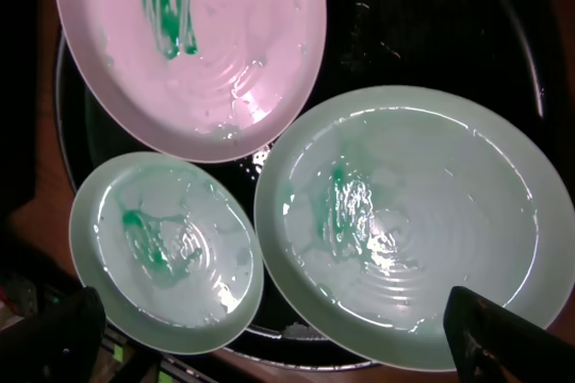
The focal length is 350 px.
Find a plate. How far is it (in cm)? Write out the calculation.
Position in the image: (414, 205)
Edges: (277, 287), (548, 162)
Span in pixels = √((548 − 277)² + (287 − 162)²) = 298 px
Real span ≈ 18.7 cm
Distance from the camera = focal length × real span ÷ span in pixels = 350 × 18.7 ÷ 298 = 22.0 cm
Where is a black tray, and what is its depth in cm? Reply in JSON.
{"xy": [466, 48], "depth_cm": 18.9}
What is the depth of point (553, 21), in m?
0.176
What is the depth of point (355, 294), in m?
0.258
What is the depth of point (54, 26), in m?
0.285
